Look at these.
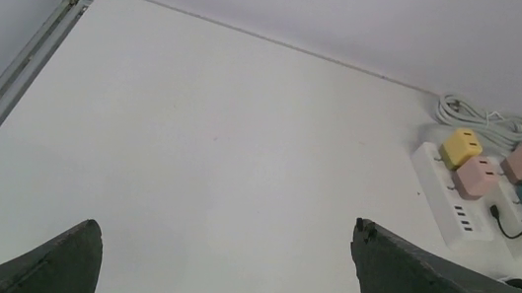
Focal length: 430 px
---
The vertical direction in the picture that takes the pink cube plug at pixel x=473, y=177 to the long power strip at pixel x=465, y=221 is down.
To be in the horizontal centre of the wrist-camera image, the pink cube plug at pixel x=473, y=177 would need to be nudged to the left.
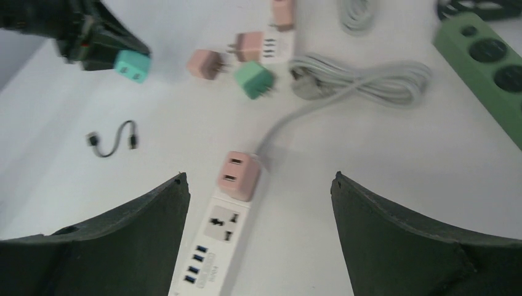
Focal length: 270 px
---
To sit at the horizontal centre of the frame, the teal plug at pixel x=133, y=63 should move right.
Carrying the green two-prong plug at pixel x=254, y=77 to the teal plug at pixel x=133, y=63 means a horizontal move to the left in the frame.
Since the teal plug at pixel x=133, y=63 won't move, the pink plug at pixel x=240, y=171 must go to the left in the image to meet it.
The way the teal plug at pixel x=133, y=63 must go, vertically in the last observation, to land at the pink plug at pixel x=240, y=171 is down.
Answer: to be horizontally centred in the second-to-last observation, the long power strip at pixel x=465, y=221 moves left.
